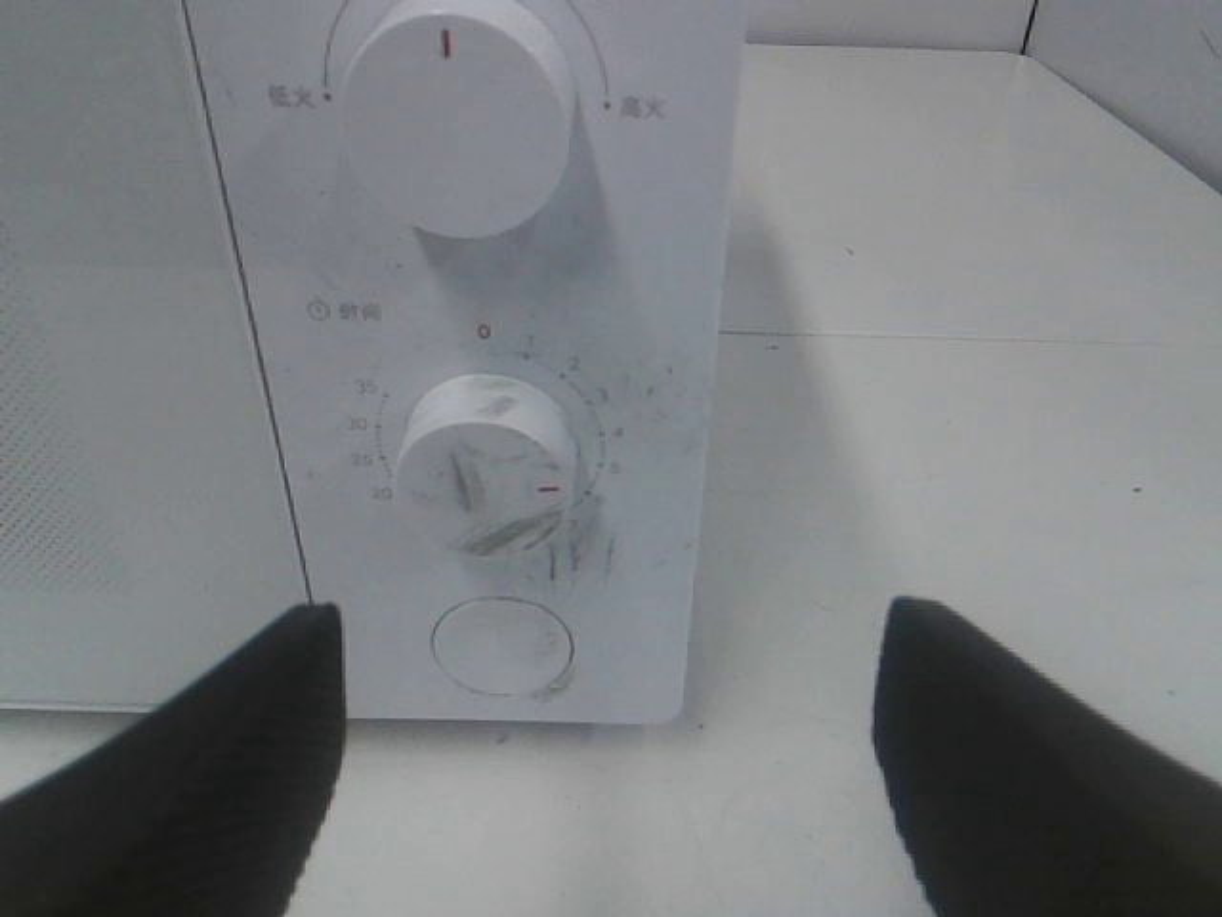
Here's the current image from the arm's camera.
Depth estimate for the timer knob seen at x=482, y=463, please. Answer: From where the picture was taken, the timer knob seen at x=482, y=463 is about 189 mm away.
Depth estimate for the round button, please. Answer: From where the picture was taken, the round button is about 240 mm away.
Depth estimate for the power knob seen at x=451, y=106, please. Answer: From where the picture was taken, the power knob seen at x=451, y=106 is about 151 mm away.
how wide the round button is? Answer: The true width of the round button is 35 mm.
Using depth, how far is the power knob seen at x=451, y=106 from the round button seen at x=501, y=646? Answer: The distance separating the power knob seen at x=451, y=106 and the round button is roughly 139 mm.
